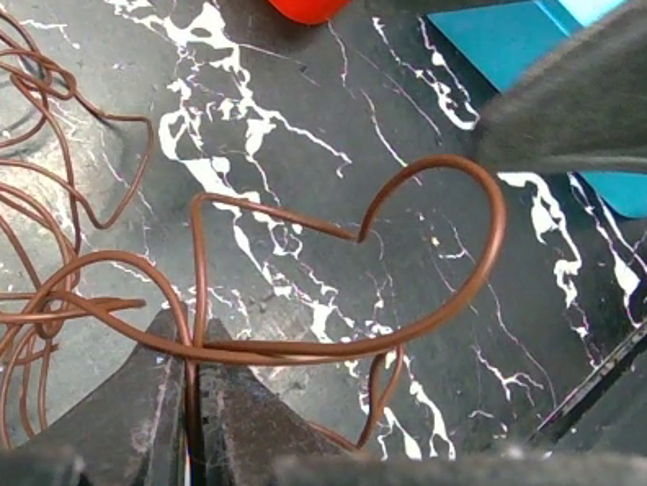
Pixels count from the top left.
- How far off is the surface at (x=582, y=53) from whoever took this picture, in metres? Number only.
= 0.125
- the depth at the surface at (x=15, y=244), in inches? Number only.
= 9.8
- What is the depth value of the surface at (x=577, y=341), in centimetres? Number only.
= 38.2
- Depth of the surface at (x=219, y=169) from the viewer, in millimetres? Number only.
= 297
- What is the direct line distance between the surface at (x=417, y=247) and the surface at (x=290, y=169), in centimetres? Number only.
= 7.3
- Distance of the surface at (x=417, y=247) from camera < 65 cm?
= Yes
